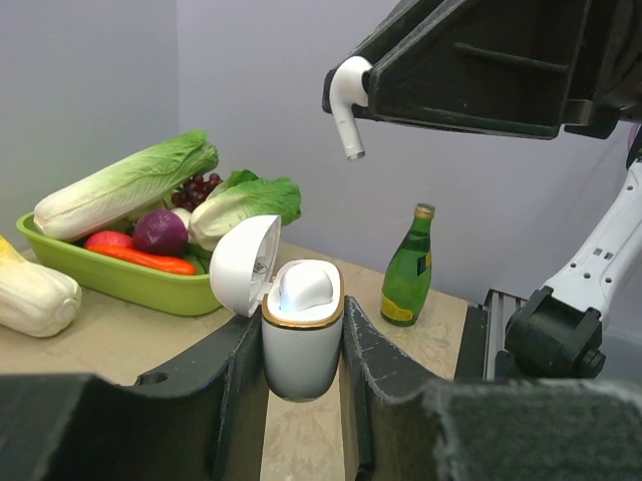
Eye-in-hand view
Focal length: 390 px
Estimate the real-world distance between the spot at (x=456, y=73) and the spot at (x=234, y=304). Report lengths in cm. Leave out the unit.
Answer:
10.3
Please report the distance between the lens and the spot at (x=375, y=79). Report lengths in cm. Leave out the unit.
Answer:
11.6
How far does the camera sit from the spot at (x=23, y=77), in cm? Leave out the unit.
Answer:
57.6
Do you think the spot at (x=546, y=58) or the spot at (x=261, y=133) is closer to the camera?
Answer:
spot at (x=546, y=58)
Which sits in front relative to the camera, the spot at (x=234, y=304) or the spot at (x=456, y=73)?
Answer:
spot at (x=234, y=304)
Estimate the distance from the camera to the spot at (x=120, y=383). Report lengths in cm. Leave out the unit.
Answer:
42.6
